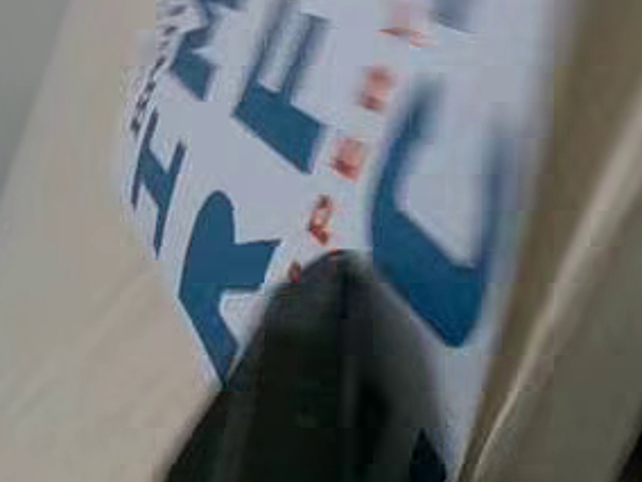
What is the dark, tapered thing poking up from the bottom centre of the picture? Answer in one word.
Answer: Gripper
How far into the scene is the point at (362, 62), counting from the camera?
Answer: 0.122m
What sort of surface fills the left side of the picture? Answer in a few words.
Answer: A plain beige surface
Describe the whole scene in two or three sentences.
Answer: A blurry close-up shows a white printed area with large blue letters and smaller red ones, tilted on its side. Beige material lies on both sides of it. A dark gripper finger reaches in from the bottom and covers part of the print.
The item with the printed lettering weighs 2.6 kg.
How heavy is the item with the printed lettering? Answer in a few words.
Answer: 2.6 kg
